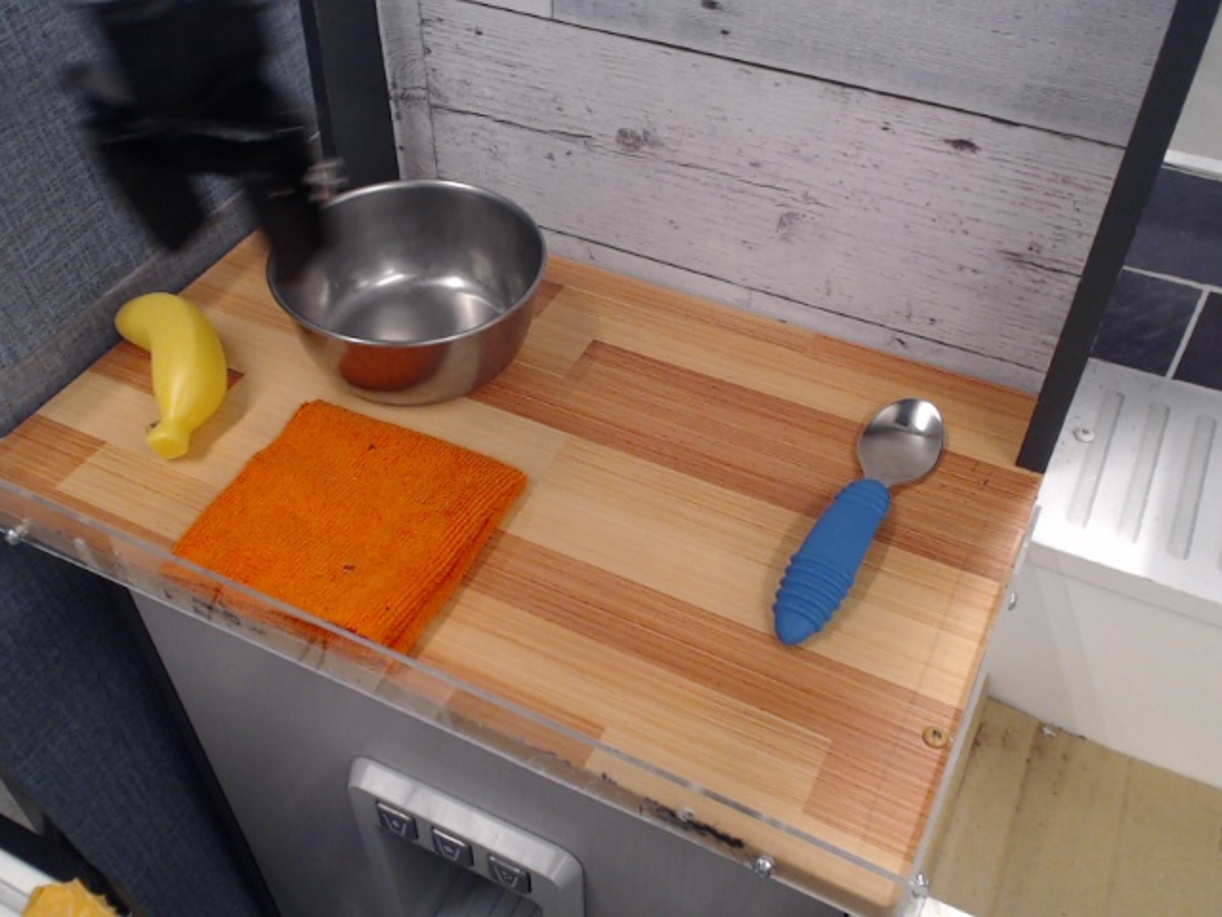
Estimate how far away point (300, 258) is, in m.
0.408
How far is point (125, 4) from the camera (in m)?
0.342
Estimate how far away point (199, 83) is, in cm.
37.4
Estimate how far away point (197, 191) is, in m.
0.442
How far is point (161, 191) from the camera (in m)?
0.426
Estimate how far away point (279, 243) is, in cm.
39.9
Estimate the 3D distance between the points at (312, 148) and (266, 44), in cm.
4.0
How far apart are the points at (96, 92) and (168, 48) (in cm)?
5.0
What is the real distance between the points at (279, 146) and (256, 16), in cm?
4.8
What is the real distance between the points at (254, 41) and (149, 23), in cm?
4.5
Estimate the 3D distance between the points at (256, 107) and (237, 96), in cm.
1.1
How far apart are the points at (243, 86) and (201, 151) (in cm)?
2.8
